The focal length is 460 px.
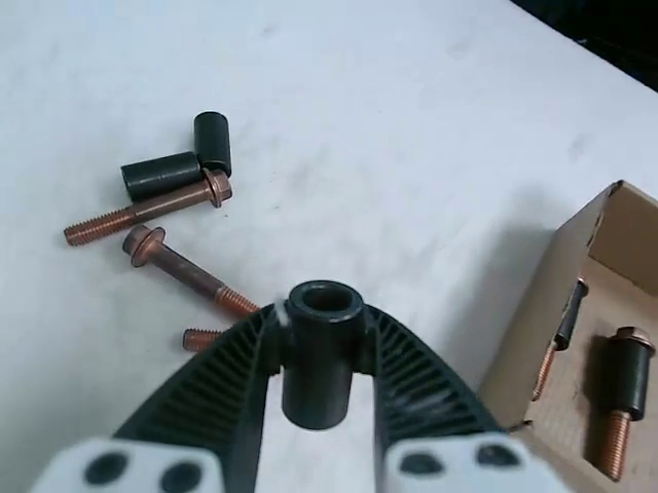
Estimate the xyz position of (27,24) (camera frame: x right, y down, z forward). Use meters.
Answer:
(-0.184, -0.132, 0.272)

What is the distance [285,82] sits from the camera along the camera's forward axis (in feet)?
0.947

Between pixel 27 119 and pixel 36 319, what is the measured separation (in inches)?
4.47

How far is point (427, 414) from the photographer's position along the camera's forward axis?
0.288 feet

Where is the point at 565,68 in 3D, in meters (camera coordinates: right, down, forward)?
(0.177, -0.139, 0.362)

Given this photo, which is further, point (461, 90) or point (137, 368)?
point (461, 90)

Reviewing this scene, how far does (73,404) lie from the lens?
17.6 centimetres

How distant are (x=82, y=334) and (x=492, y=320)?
187 millimetres

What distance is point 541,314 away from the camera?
0.207m

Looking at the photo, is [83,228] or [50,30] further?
[50,30]

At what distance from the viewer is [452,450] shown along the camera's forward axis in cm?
7.7

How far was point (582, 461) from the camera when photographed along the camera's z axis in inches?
6.18

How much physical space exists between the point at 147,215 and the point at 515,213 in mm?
200

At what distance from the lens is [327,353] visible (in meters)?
0.117

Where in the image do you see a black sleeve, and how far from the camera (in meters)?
(321, 385), 0.122 meters

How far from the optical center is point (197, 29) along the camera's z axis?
29.8 centimetres

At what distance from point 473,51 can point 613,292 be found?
201mm

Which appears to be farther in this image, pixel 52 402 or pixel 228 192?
pixel 228 192
